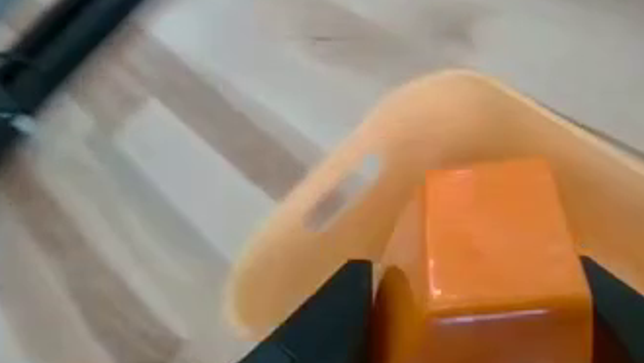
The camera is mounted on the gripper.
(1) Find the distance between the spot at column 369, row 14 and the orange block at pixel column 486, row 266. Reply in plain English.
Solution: I get 36.0 cm.
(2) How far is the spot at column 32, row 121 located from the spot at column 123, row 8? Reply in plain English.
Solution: I'd say 11.9 cm.
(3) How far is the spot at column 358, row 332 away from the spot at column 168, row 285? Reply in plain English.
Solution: Approximately 32.3 cm.
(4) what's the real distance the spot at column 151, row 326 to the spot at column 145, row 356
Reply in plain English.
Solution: roughly 1.7 cm
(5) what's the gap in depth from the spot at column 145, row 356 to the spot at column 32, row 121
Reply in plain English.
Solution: by 16.3 cm
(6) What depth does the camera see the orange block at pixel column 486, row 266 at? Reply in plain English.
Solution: Maybe 7.8 cm.
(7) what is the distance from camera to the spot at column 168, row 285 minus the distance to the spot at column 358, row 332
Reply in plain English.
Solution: The gap is 30.6 cm.
